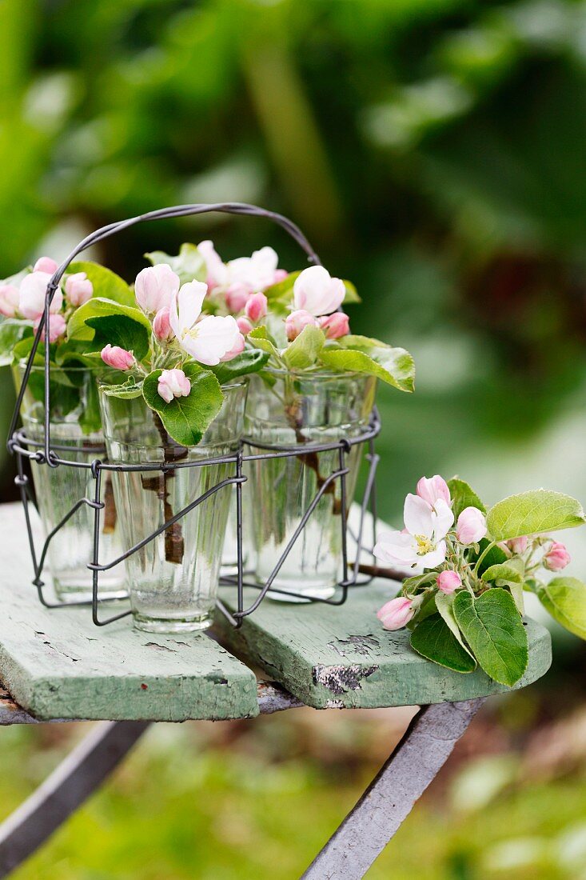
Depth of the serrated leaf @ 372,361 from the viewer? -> 71.3cm
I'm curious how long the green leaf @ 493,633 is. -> 4.7cm
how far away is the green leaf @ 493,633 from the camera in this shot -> 67.5cm
